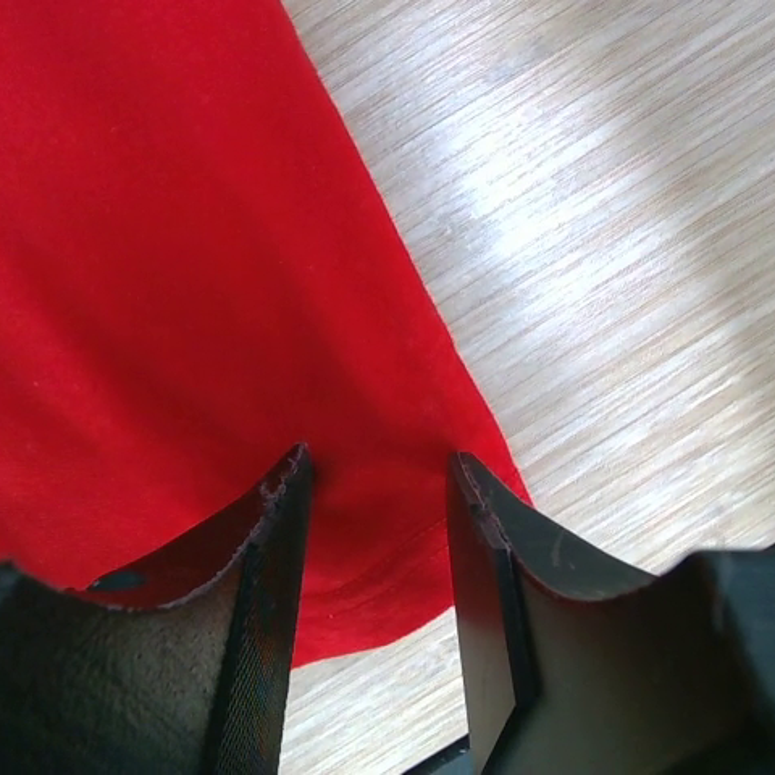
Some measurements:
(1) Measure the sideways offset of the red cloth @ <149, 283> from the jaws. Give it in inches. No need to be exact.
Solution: left: 2 in
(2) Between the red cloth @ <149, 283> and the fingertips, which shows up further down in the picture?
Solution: the fingertips
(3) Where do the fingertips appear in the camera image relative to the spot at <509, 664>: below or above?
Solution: above
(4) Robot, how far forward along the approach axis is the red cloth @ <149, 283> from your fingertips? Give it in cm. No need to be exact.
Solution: 2 cm
